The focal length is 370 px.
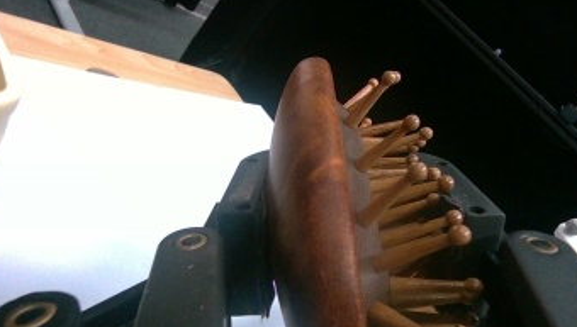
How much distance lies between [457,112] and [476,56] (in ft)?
0.53

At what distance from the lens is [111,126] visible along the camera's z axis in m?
0.35

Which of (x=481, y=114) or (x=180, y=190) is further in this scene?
(x=481, y=114)

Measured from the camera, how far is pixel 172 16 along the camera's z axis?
2.24 metres

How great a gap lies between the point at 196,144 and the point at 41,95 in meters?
0.15

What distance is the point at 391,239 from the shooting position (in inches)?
3.17

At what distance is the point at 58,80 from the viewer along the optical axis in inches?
13.40

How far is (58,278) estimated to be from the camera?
0.736 feet

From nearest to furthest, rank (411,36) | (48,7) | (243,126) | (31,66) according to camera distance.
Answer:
1. (31,66)
2. (243,126)
3. (411,36)
4. (48,7)

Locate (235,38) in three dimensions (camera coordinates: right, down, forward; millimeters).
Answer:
(-205, -487, 1442)

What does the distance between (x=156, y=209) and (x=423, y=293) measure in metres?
0.28

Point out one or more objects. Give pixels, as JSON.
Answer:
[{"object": "brush", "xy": [314, 221]}]

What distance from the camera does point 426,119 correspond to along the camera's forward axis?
109.0cm

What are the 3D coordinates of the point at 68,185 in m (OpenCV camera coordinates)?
(-0.159, 0.016, 0.273)

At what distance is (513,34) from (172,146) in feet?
3.23

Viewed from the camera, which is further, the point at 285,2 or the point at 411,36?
the point at 285,2

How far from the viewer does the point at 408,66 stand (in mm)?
1122

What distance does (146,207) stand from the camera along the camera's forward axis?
308 mm
